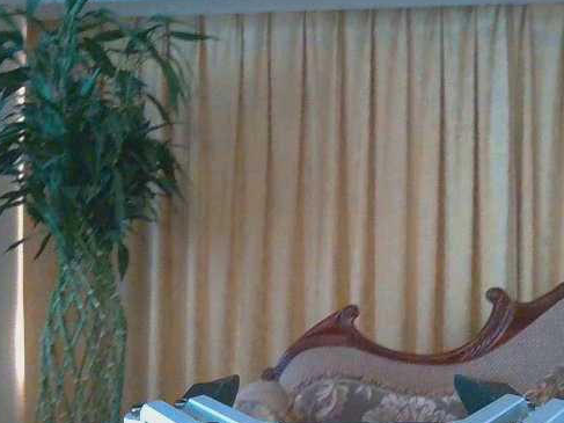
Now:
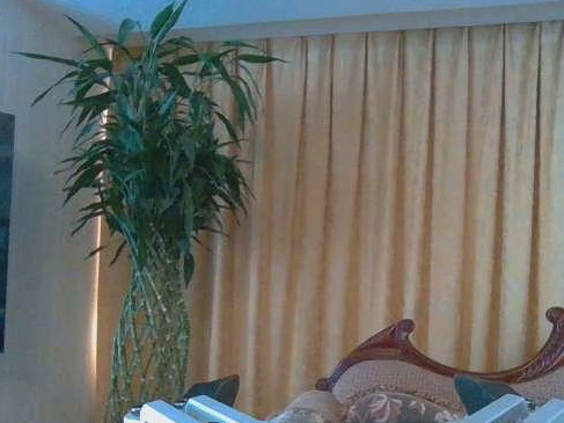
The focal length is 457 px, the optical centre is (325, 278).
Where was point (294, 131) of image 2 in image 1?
[232, 114]
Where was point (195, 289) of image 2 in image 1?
[130, 281]
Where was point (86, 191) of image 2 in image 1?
[0, 179]
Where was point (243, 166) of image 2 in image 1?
[178, 151]
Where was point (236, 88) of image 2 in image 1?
[167, 67]
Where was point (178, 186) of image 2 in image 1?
[106, 172]
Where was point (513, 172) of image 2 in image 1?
[453, 155]
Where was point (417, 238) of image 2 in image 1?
[361, 222]
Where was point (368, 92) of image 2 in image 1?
[308, 73]
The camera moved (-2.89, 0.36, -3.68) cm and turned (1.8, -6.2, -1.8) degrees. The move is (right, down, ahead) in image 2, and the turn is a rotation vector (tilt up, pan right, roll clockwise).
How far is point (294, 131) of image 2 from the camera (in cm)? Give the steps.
Match in image 1: (232, 114)
Lens distortion: small
Corrected for the turn = (232, 114) rotated by (-1.8, 6.2, 1.8) degrees = (288, 130)
Shift in x = 288 − 294 = -6 px, too small to triangulate
Estimated depth ≈ 243.7 cm
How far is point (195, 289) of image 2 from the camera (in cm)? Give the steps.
Match in image 1: (130, 281)
Lens distortion: small
Corrected for the turn = (130, 281) rotated by (-1.8, 6.2, 1.8) degrees = (186, 290)
Shift in x = 186 − 195 = -9 px, too small to triangulate
Estimated depth ≈ 249.5 cm
